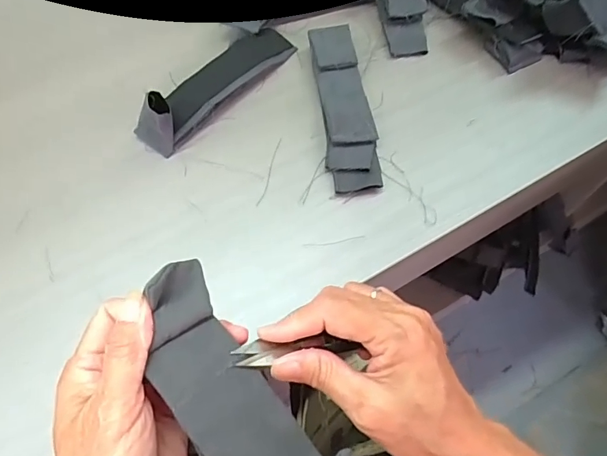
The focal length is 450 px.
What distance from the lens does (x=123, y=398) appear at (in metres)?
0.209

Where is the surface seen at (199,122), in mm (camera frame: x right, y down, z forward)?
(-103, -105, 443)

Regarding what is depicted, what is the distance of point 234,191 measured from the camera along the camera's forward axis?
0.421 metres

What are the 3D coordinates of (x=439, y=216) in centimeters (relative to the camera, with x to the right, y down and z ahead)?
(12.2, -1.1, 40.4)

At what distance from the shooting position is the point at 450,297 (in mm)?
903

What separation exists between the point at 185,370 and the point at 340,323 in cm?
8.2

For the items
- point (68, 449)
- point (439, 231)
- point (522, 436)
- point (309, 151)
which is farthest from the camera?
point (522, 436)

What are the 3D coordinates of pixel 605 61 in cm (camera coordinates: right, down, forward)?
(31.9, -17.6, 47.3)

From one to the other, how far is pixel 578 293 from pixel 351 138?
0.896 meters

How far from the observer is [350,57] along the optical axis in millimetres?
463

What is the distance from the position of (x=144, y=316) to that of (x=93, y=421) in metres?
0.052

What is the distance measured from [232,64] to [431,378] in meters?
0.379

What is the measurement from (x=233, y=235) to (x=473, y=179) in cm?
22.9

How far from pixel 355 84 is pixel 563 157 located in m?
0.216

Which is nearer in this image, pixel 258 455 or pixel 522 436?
pixel 258 455

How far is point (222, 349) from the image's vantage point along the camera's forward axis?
0.776 feet

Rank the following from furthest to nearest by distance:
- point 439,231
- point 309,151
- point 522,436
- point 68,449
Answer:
1. point 522,436
2. point 309,151
3. point 439,231
4. point 68,449

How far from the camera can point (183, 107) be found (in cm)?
44.1

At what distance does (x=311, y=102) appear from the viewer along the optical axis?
461 millimetres

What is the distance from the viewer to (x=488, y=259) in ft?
2.878

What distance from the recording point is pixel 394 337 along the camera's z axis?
223mm

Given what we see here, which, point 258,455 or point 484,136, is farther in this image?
point 484,136
